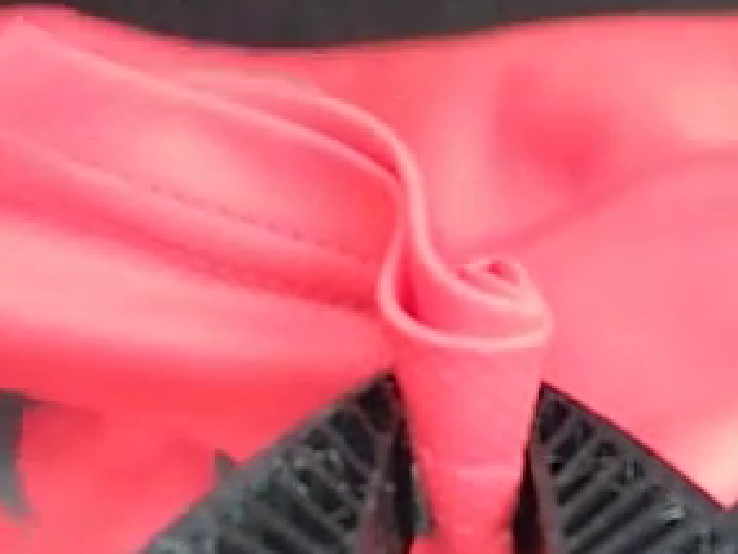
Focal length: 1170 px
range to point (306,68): 226 mm.
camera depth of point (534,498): 113 mm.
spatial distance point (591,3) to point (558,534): 145 mm.
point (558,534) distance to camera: 105 mm.
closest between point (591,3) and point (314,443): Point (314,443).
